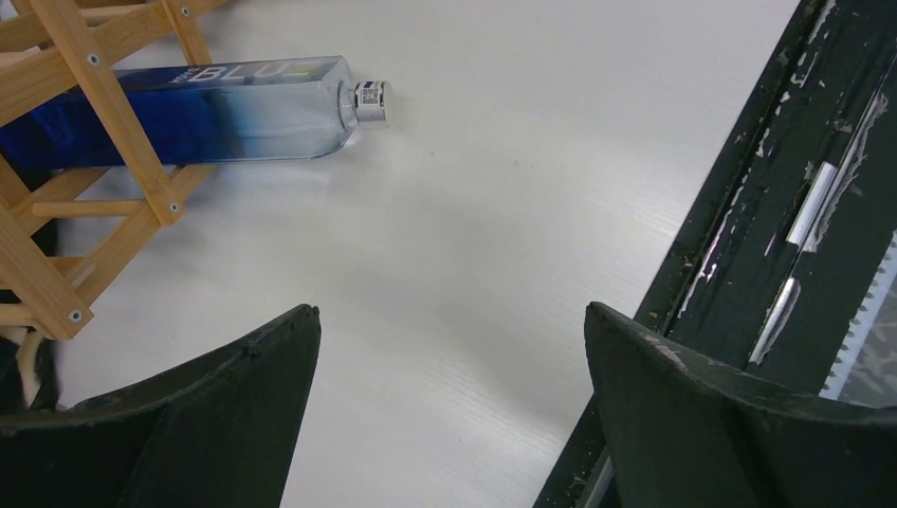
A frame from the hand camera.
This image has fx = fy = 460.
State the lateral offset of the rack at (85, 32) with respect to the gripper tips. In cm, please. Reply in plain English.
About 21.2 cm to the left.
In a straight line, how far is the blue bottle from the fingertips in cm? Reply in plain English.
I'd put it at 23.8 cm.
How much further along its pointing direction must the tool tip go to reach the level of the rack in cm? Reply in plain English.
Close to 18.8 cm.
